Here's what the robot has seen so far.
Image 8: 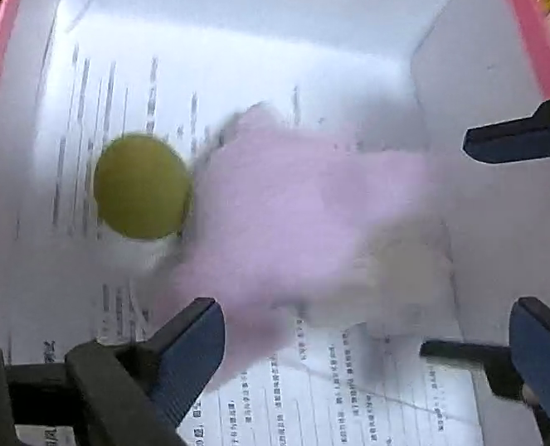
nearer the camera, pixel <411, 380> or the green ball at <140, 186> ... The green ball at <140, 186>.
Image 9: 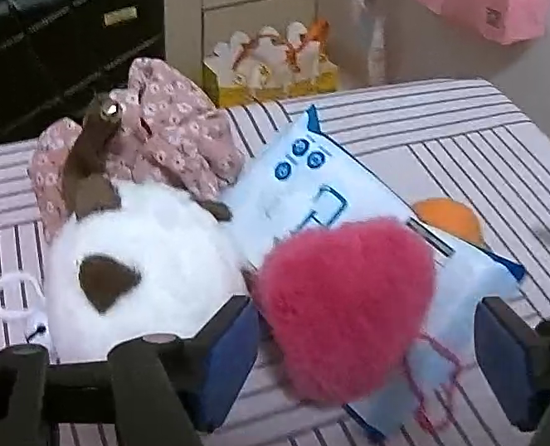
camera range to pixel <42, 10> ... 71.6 centimetres.
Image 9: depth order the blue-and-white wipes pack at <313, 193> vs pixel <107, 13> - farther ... Pixel <107, 13>.
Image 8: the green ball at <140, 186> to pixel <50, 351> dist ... 7.4 centimetres.
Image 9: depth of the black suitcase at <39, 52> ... 75.1 centimetres.
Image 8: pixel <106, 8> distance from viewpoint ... 29.0 centimetres.
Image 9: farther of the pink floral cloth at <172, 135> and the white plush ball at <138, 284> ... The pink floral cloth.
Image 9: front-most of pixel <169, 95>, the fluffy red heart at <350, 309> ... The fluffy red heart at <350, 309>.
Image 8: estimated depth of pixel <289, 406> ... 24.8 centimetres.
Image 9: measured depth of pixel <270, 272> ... 19.8 centimetres.
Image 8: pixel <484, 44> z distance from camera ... 26.7 centimetres.
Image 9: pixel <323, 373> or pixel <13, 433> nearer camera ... Pixel <13, 433>.
